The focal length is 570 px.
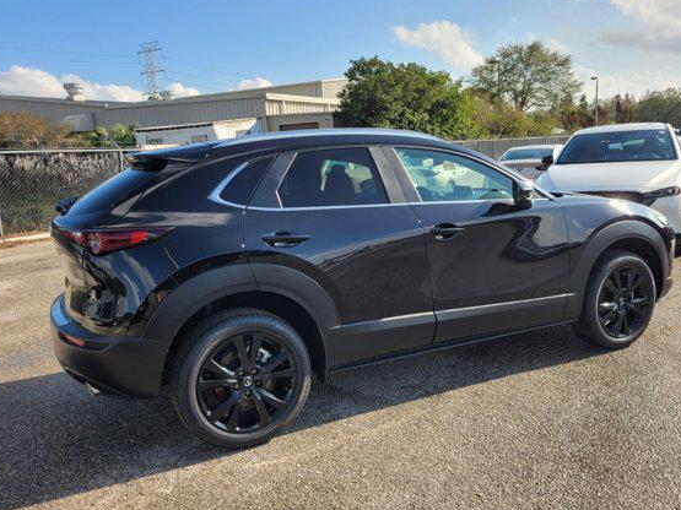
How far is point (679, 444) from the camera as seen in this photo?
3.00 m

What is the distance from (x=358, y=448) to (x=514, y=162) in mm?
9407

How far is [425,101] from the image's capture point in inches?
1045

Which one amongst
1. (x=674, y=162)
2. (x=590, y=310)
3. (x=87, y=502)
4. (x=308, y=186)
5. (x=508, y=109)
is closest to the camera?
(x=87, y=502)

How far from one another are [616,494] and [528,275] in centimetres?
154

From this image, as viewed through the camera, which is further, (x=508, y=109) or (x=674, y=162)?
(x=508, y=109)

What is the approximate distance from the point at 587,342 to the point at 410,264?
6.26 ft

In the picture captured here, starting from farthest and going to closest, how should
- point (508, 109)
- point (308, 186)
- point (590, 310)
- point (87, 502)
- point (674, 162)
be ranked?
1. point (508, 109)
2. point (674, 162)
3. point (590, 310)
4. point (308, 186)
5. point (87, 502)

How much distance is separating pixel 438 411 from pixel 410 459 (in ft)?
1.88

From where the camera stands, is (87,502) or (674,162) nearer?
(87,502)

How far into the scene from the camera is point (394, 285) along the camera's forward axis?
337 cm

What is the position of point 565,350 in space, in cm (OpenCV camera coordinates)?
(176, 74, 440)

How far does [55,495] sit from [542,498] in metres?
2.36

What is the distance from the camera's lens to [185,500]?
109 inches

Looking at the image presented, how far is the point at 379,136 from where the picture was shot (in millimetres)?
3571

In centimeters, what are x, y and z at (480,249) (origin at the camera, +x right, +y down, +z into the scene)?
(90, -4, 362)

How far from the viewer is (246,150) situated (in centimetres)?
322

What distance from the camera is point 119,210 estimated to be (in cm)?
297

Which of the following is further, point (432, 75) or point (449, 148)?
point (432, 75)

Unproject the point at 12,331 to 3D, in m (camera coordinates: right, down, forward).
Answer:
(-3.13, 0.73, 5.51)

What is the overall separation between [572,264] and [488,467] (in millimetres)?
1719

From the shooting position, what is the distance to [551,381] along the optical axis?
3834mm

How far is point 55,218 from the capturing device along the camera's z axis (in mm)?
3304
